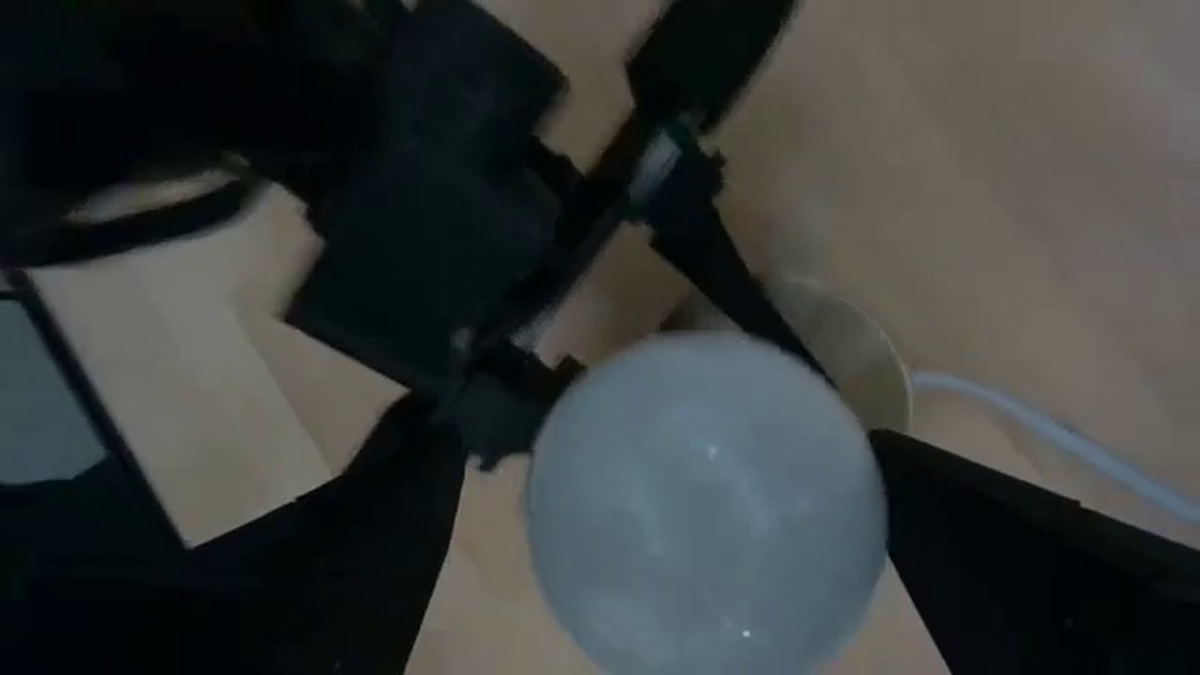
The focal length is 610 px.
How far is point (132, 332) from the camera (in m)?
0.340
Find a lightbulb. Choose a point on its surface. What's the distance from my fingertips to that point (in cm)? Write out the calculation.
Where the fingertips would meet: at (663, 444), depth ≈ 10.9 cm
Lightbulb: at (709, 518), depth ≈ 9.0 cm
Forward = object depth − fingertip depth = 9.0 − 10.9 = -1.9 cm
Right of the fingertips ≈ 0.5 cm
Down from the fingertips ≈ 0.8 cm
Total distance = √(forward² + right² + down²) = √((-1.9)² + 0.5² + 0.8²) = 2.1 cm
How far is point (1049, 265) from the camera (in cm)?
19.8
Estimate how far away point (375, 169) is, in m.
0.105
